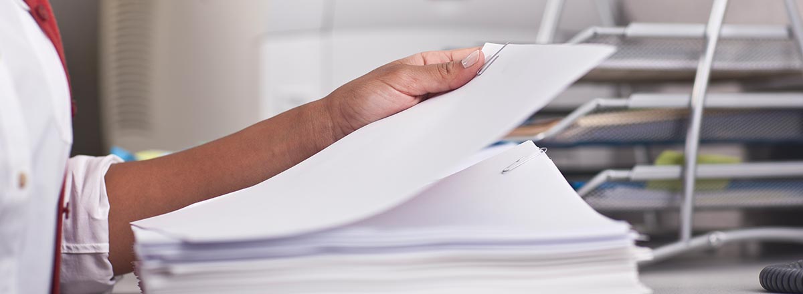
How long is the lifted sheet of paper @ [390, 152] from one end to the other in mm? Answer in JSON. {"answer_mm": 270}
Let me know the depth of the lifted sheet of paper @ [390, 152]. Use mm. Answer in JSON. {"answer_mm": 556}
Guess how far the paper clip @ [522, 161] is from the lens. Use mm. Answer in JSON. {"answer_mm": 618}
